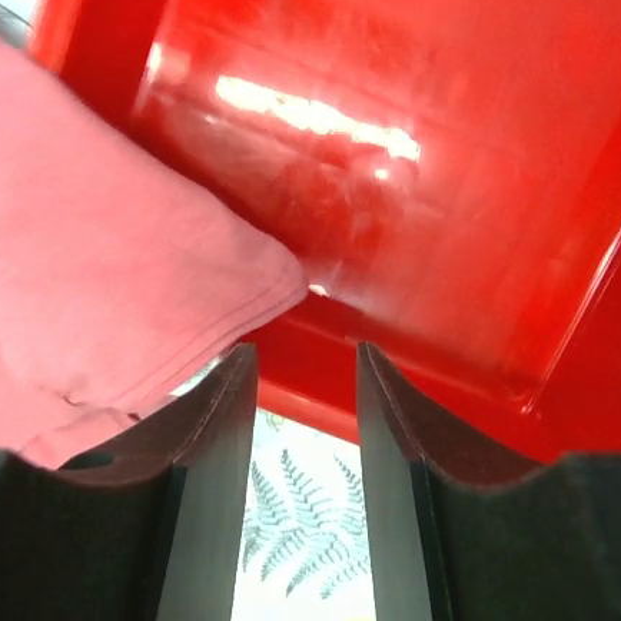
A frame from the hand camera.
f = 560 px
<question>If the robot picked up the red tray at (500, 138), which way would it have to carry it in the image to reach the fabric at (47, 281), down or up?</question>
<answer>down</answer>
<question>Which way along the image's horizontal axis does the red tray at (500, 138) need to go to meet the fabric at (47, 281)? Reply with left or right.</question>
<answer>left</answer>
